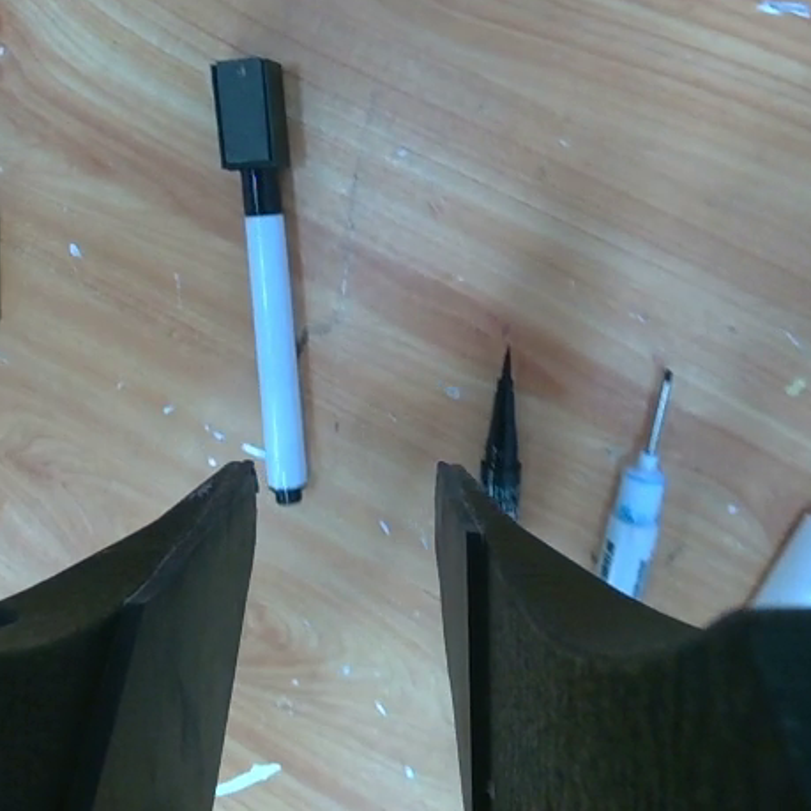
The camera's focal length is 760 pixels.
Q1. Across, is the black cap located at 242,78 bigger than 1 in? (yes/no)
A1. No

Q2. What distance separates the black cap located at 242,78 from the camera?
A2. About 16.2 cm

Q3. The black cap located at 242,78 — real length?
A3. About 2.3 cm

